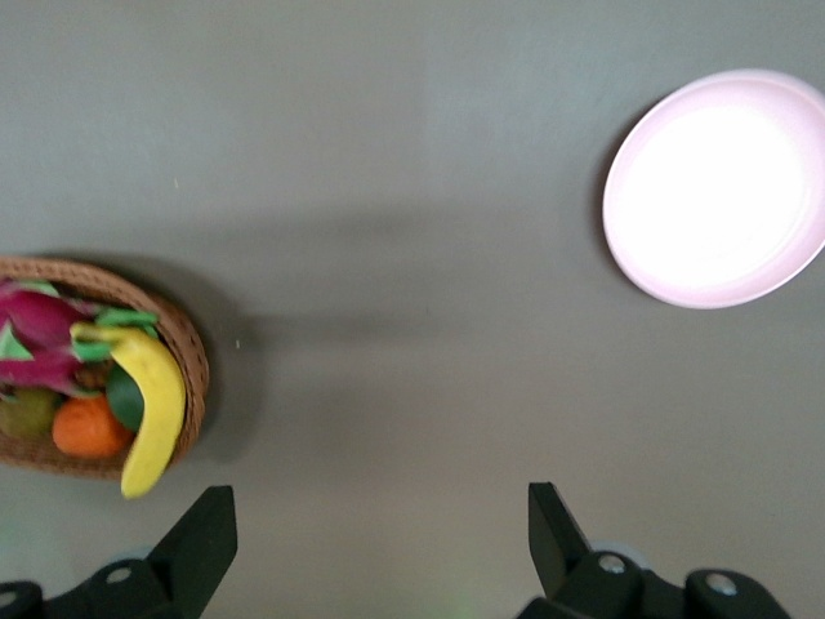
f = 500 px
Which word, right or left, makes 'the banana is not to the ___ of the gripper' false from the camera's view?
left
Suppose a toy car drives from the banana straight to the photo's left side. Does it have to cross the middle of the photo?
no
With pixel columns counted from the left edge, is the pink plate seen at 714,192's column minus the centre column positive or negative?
positive
